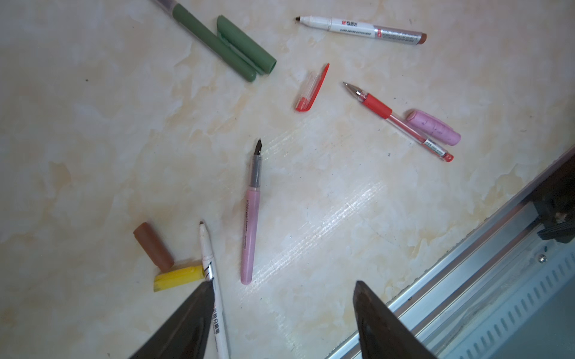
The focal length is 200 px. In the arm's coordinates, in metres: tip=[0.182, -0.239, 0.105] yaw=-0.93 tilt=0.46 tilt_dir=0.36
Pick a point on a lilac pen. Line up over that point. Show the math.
Lilac pen: pixel (252, 202)
Spot straight below the gripper: (266, 229)
Error right in the image ≈ -0.014 m
Error up in the image ≈ 0.025 m
Image right, in the arm's axes = (cos(yaw), sin(yaw)) = (cos(-0.93), sin(-0.93)) = (0.598, -0.802)
Image up, in the arm's axes = (-sin(yaw), cos(yaw)) = (0.802, 0.598)
Move = error right × image right + error up × image up = -0.014 × (0.598, -0.802) + 0.025 × (0.802, 0.598) = (0.012, 0.026) m
Goal = tip + move = (0.182, -0.239) + (0.012, 0.026) = (0.194, -0.213) m
Length of the move = √(0.012² + 0.026²) = 0.029 m
Lined up already (within 0.02 m)? 0.029 ≥ 0.02, so no
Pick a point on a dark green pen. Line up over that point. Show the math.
Dark green pen: pixel (196, 27)
Spot straight below the gripper: (266, 229)
Error right in the image ≈ -0.059 m
Error up in the image ≈ 0.164 m
Image right, in the arm's axes = (cos(yaw), sin(yaw)) = (cos(-0.93), sin(-0.93)) = (0.598, -0.802)
Image up, in the arm's axes = (-sin(yaw), cos(yaw)) = (0.802, 0.598)
Move = error right × image right + error up × image up = -0.059 × (0.598, -0.802) + 0.164 × (0.802, 0.598) = (0.096, 0.145) m
Goal = tip + move = (0.182, -0.239) + (0.096, 0.145) = (0.278, -0.094) m
Length of the move = √(0.096² + 0.145²) = 0.174 m
Lined up already (within 0.02 m)? 0.174 ≥ 0.02, so no
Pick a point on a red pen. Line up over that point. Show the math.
Red pen: pixel (366, 99)
Spot straight below the gripper: (266, 229)
Error right in the image ≈ 0.096 m
Error up in the image ≈ 0.117 m
Image right, in the arm's axes = (cos(yaw), sin(yaw)) = (cos(-0.93), sin(-0.93)) = (0.598, -0.802)
Image up, in the arm's axes = (-sin(yaw), cos(yaw)) = (0.802, 0.598)
Move = error right × image right + error up × image up = 0.096 × (0.598, -0.802) + 0.117 × (0.802, 0.598) = (0.151, -0.007) m
Goal = tip + move = (0.182, -0.239) + (0.151, -0.007) = (0.333, -0.246) m
Length of the move = √(0.151² + (-0.007)²) = 0.151 m
Lined up already (within 0.02 m)? 0.151 ≥ 0.02, so no
